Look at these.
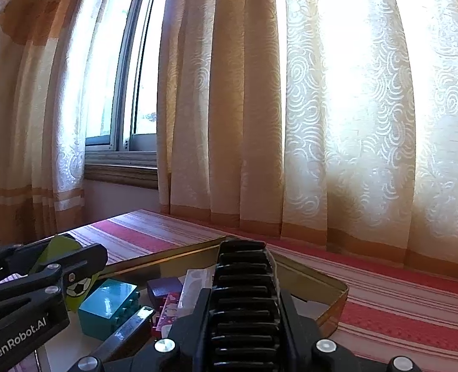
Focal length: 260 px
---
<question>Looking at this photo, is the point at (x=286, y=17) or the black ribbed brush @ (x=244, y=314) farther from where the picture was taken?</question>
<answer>The point at (x=286, y=17).</answer>
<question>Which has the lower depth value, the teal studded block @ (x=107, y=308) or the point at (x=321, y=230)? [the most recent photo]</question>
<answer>The teal studded block @ (x=107, y=308).</answer>
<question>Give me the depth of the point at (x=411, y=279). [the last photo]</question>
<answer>About 13.6 inches.</answer>
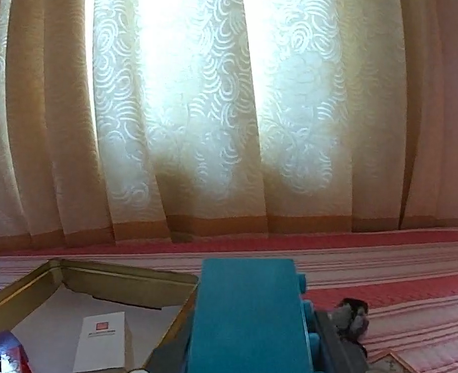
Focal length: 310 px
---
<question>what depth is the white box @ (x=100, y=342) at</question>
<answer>About 7.9 inches.</answer>
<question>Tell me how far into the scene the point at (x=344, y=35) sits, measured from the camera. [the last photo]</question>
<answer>About 18.8 inches.</answer>
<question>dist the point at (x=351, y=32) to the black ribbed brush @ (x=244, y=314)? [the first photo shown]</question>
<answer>About 20.2 inches.</answer>
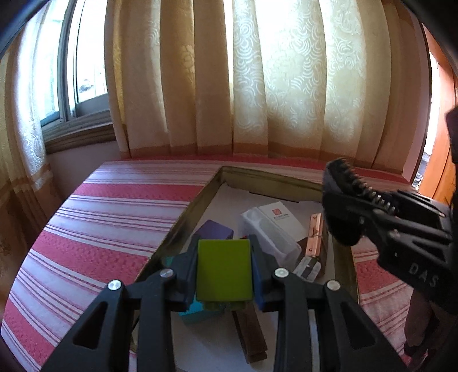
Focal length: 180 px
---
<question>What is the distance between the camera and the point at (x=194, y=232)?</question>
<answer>About 8.9 inches.</answer>
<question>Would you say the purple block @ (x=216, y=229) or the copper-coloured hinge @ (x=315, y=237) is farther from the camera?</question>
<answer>The purple block.</answer>
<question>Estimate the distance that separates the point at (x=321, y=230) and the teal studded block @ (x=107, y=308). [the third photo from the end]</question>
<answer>About 15.4 inches.</answer>
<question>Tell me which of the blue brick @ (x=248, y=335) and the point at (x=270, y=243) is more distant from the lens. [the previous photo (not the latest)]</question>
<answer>The point at (x=270, y=243).</answer>
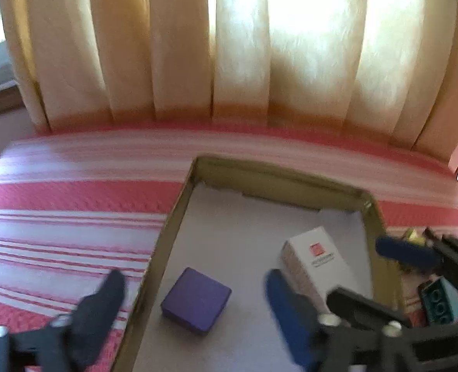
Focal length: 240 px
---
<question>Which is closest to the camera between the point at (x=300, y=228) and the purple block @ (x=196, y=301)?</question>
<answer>The purple block @ (x=196, y=301).</answer>
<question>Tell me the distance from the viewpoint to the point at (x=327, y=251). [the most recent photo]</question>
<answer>About 7.4 inches.</answer>
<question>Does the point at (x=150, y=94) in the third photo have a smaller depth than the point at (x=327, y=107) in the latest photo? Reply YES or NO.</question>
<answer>YES.</answer>
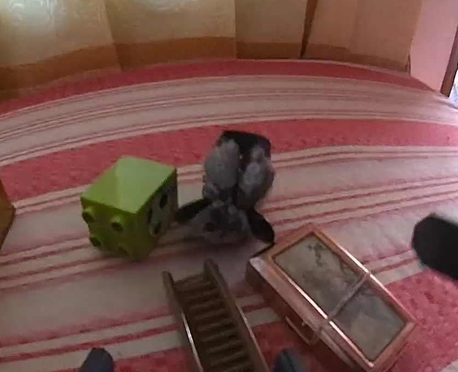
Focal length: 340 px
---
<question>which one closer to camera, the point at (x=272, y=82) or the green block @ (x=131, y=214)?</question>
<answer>The green block @ (x=131, y=214).</answer>
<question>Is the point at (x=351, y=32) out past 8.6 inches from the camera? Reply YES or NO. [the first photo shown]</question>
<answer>YES.</answer>
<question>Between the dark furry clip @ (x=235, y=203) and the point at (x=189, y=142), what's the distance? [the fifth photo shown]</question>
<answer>About 4.8 inches.</answer>
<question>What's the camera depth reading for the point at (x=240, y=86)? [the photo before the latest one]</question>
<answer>About 13.4 inches.</answer>
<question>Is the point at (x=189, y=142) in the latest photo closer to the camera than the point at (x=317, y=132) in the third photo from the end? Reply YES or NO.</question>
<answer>YES.</answer>
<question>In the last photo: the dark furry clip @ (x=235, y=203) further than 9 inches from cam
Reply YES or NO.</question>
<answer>NO.</answer>
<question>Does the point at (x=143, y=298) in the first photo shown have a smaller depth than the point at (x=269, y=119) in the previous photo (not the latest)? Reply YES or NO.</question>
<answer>YES.</answer>
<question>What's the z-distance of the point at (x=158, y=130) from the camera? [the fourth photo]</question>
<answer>About 13.9 inches.</answer>
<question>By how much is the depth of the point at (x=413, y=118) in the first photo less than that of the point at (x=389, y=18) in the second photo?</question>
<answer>3.0 inches.</answer>
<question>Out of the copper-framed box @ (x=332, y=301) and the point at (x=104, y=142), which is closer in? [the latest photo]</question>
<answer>The copper-framed box @ (x=332, y=301).</answer>
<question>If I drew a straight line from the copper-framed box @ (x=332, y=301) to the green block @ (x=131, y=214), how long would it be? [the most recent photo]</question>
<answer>About 3.5 inches.</answer>
